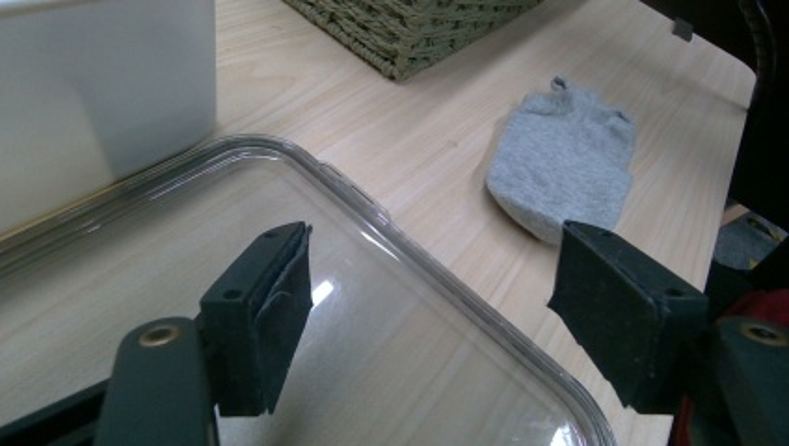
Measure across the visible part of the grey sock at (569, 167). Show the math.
Real span ≈ 7.6 cm
Edges: (498, 132), (626, 196)
Span in pixels = √((626 - 498)² + (196 - 132)²) = 143 px
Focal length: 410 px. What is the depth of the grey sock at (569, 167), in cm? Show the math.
Distance from the camera = focal length · real span / span in pixels = 410 · 7.6 / 143 = 21.8 cm
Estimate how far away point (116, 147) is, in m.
0.140
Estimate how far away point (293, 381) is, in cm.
13.1
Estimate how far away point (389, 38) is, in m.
0.226
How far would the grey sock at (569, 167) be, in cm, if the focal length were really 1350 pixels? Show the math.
Distance from the camera = focal length · real span / span in pixels = 1350 · 7.6 / 143 = 71.7 cm
